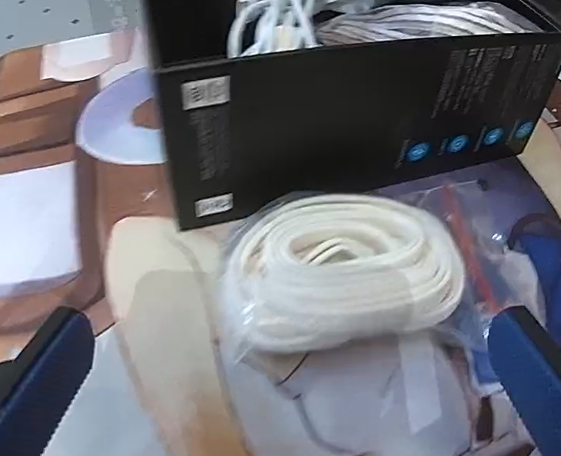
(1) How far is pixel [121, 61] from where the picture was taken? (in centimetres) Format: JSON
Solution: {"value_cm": 25.5}
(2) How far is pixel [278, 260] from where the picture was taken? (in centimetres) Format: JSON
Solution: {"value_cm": 15.1}
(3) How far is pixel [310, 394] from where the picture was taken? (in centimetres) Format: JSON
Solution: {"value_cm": 14.7}
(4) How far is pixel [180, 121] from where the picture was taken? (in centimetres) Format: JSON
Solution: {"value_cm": 14.0}
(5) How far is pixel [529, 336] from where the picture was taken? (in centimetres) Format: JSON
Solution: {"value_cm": 9.5}
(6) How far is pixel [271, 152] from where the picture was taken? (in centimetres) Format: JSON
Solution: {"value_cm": 16.4}
